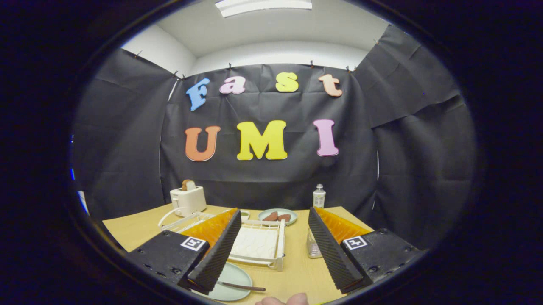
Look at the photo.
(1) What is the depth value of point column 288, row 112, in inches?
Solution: Approximately 38.4 in.
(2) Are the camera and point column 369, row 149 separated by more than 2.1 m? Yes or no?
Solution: No.
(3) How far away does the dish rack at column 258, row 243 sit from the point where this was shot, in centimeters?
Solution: 36.3 cm from the camera.
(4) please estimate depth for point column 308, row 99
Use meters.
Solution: The depth is 0.985 m.
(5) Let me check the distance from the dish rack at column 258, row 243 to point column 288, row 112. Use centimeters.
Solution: Close to 94.7 cm.
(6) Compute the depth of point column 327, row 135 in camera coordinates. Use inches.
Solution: It's roughly 37.0 in from the lens.
